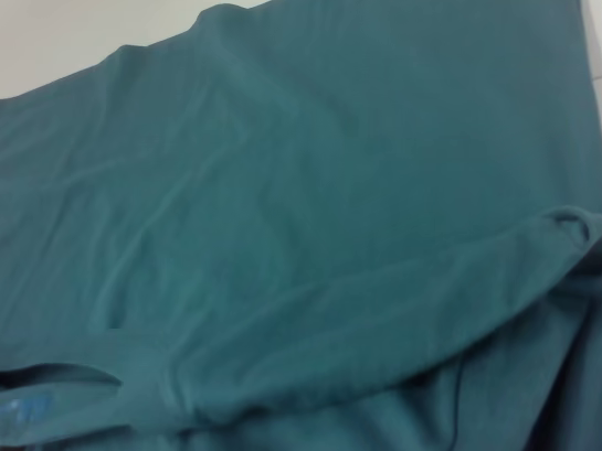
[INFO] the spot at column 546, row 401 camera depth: 0.23 m
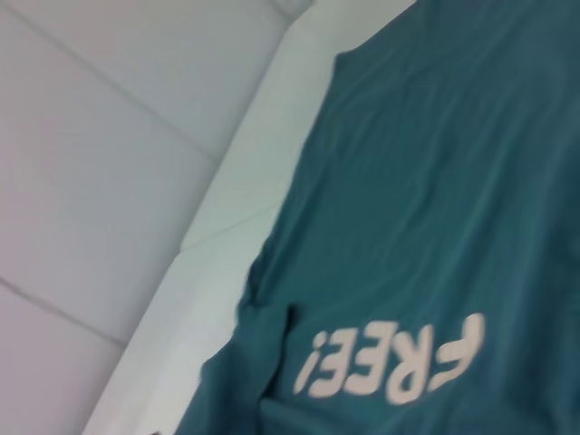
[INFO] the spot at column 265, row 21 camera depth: 1.19 m
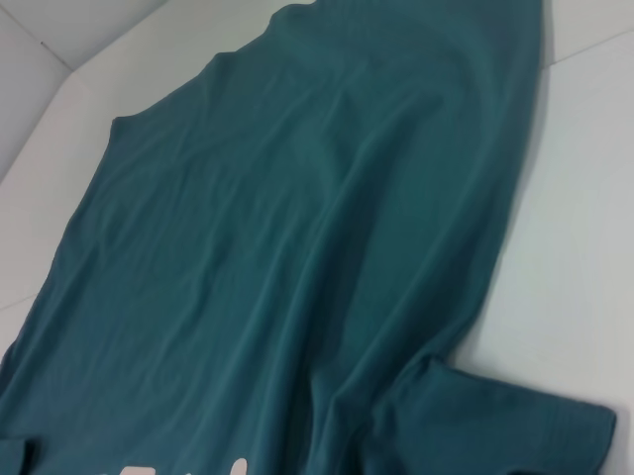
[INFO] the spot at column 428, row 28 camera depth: 0.44 m
